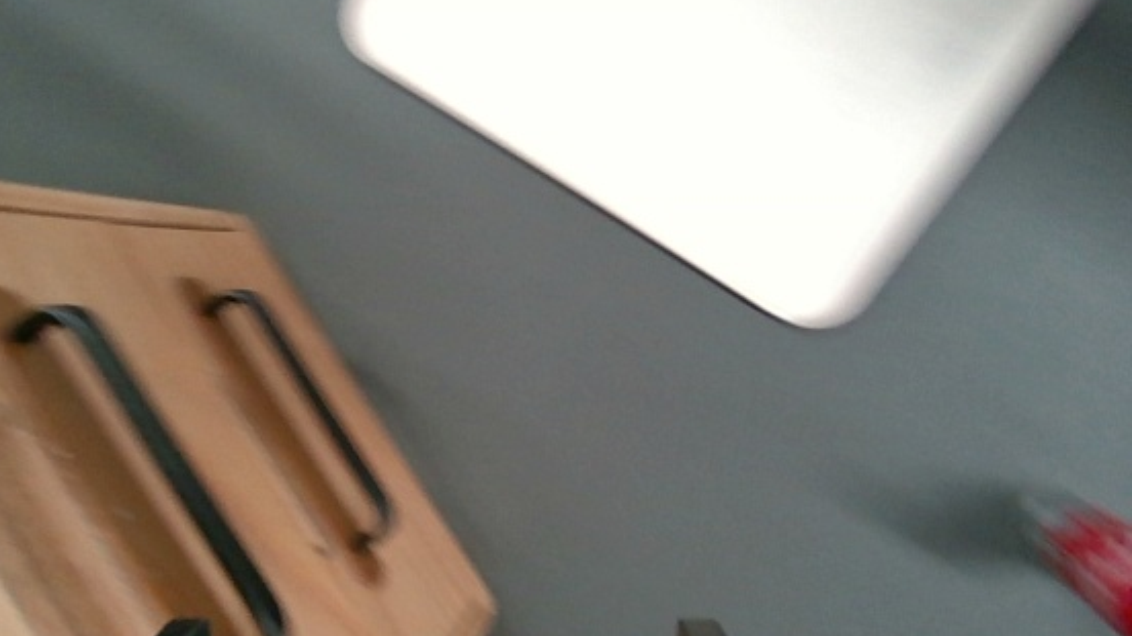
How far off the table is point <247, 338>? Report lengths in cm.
10.9 centimeters
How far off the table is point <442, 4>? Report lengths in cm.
0.0 centimeters
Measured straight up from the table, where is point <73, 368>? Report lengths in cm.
25.5 centimeters
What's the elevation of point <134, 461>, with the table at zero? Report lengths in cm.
25.3 centimeters
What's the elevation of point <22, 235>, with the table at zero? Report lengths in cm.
23.6 centimeters
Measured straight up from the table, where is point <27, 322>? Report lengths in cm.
27.6 centimeters
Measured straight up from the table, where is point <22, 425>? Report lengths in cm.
29.6 centimeters
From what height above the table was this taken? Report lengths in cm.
53.2 centimeters
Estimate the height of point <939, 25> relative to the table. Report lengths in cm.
0.0 centimeters
